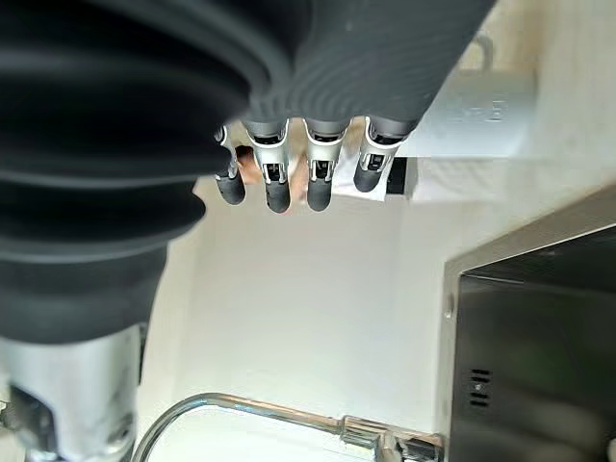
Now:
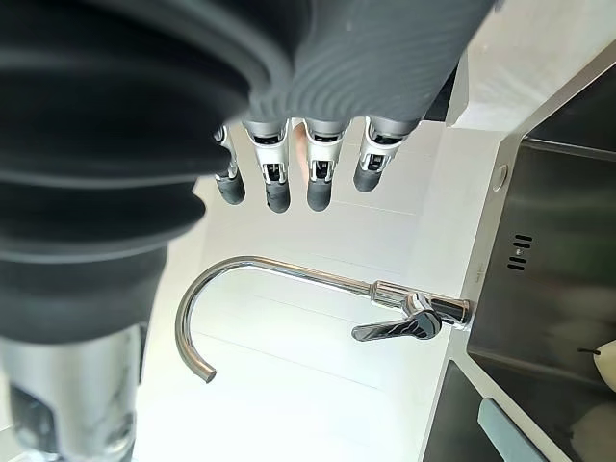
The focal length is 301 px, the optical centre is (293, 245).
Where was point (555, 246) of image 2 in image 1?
[513, 379]
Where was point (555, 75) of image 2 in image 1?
[481, 220]
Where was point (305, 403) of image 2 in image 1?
out of view
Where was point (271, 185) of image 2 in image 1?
on the gripper
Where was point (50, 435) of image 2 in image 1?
on the gripper
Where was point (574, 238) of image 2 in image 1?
[530, 370]
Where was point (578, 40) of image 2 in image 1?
[495, 196]
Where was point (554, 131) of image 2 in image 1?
[488, 274]
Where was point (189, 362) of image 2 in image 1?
out of view
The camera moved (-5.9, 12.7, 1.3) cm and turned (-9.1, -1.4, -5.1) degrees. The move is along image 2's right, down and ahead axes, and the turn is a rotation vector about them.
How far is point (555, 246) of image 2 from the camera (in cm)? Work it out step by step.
In image 1: (513, 379)
Lens distortion: small
Without the rotation = (513, 379) rotated by (9.1, 1.4, 5.1) degrees = (500, 345)
Parallax in y = 345 - 246 = 99 px
Pixels from centre = 345 - 245 = 100 px
Depth = (focal length * move down - pixels from centre * move ahead) / parallax = (301 * 12.7 - 100 * 1.3) / 99 = (3822.7 - 130) / 99 = 3692.7 / 99 = 37.3 cm
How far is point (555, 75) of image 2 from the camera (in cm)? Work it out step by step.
In image 1: (481, 220)
Lens distortion: small
Without the rotation = (481, 220) rotated by (9.1, 1.4, 5.1) degrees = (499, 188)
Parallax in y = 188 - 75 = 113 px
Pixels from centre = 188 - 245 = -57 px
Depth = (focal length * move down - pixels from centre * move ahead) / parallax = (301 * 12.7 - (-57) * 1.3) / 113 = (3822.7 - (-74.1)) / 113 = 3896.8 / 113 = 34.5 cm
